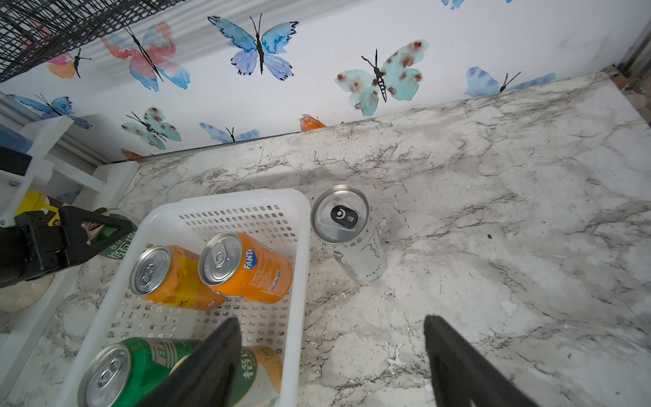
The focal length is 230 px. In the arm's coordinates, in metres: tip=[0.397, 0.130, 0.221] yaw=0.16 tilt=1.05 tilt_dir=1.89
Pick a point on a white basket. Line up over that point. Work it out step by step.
White basket: at (268, 214)
Spot straight below the gripper: (377, 349)
Gap right in the picture ≈ -0.120 m
Gap up in the picture ≈ 0.143 m
Picture right, in the arm's axes = (cos(yaw), sin(yaw)) = (cos(0.16), sin(0.16)) = (0.987, 0.159)
Picture up, in the arm's axes = (-sin(yaw), cos(yaw)) = (-0.159, 0.987)
Move = gap right · picture right + gap up · picture up = -0.120 · (0.987, 0.159) + 0.143 · (-0.159, 0.987) = (-0.141, 0.122) m
Target = tip + move = (0.397, 0.130) + (-0.141, 0.122) = (0.256, 0.252) m
Length of the move = √((-0.141)² + 0.122²) = 0.186 m
Lined up to begin with (within 0.02 m)? 0.186 ≥ 0.02, so no
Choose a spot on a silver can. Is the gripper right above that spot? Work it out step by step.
Silver can: at (344, 224)
Spot straight below the gripper: (377, 349)
Gap right in the picture ≈ -0.004 m
Gap up in the picture ≈ 0.082 m
Picture right, in the arm's axes = (cos(yaw), sin(yaw)) = (cos(0.16), sin(0.16)) = (0.987, 0.159)
Picture up, in the arm's axes = (-sin(yaw), cos(yaw)) = (-0.159, 0.987)
Move = gap right · picture right + gap up · picture up = -0.004 · (0.987, 0.159) + 0.082 · (-0.159, 0.987) = (-0.017, 0.080) m
Target = tip + move = (0.397, 0.130) + (-0.017, 0.080) = (0.380, 0.210) m
Length of the move = √((-0.017)² + 0.080²) = 0.082 m
Lined up (within 0.02 m)? 0.082 ≥ 0.02, so no
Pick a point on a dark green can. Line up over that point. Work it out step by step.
Dark green can: at (132, 365)
Spot straight below the gripper: (377, 349)
Gap right in the picture ≈ -0.224 m
Gap up in the picture ≈ -0.014 m
Picture right, in the arm's axes = (cos(yaw), sin(yaw)) = (cos(0.16), sin(0.16)) = (0.987, 0.159)
Picture up, in the arm's axes = (-sin(yaw), cos(yaw)) = (-0.159, 0.987)
Move = gap right · picture right + gap up · picture up = -0.224 · (0.987, 0.159) + (-0.014) · (-0.159, 0.987) = (-0.219, -0.049) m
Target = tip + move = (0.397, 0.130) + (-0.219, -0.049) = (0.178, 0.081) m
Length of the move = √((-0.219)² + (-0.049)²) = 0.224 m
Lined up to begin with (within 0.02 m)? 0.224 ≥ 0.02, so no
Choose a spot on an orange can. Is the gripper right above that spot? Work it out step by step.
Orange can: at (165, 282)
Spot straight below the gripper: (377, 349)
Gap right in the picture ≈ -0.215 m
Gap up in the picture ≈ 0.057 m
Picture right, in the arm's axes = (cos(yaw), sin(yaw)) = (cos(0.16), sin(0.16)) = (0.987, 0.159)
Picture up, in the arm's axes = (-sin(yaw), cos(yaw)) = (-0.159, 0.987)
Move = gap right · picture right + gap up · picture up = -0.215 · (0.987, 0.159) + 0.057 · (-0.159, 0.987) = (-0.221, 0.022) m
Target = tip + move = (0.397, 0.130) + (-0.221, 0.022) = (0.176, 0.152) m
Length of the move = √((-0.221)² + 0.022²) = 0.222 m
Lined up (within 0.02 m)? 0.222 ≥ 0.02, so no
